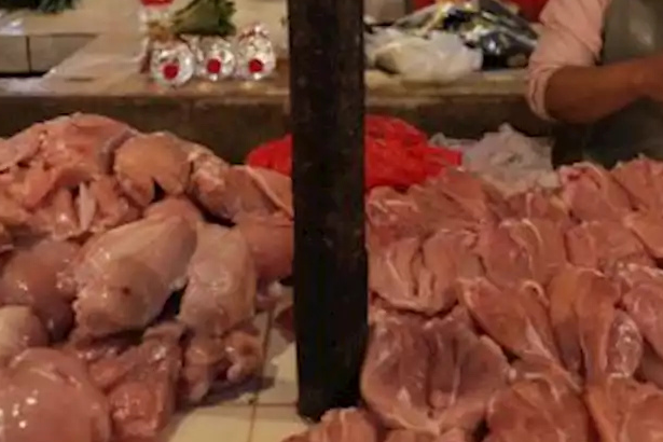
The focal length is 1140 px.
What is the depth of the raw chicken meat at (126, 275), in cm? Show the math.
Opposite edges: (72, 268), (187, 268)
Physical size ~ 20.2 cm
Size in the image = 187 - 72 = 115 px
Depth = focal length * physical size / size in the image = 1140 * 20.2 / 115 = 200.2 cm
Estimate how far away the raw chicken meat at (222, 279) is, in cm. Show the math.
Opposite edges: (215, 224), (215, 334)
Physical size ~ 20.1 cm
Size in the image = 334 - 224 = 110 px
Depth = focal length * physical size / size in the image = 1140 * 20.1 / 110 = 208.3 cm
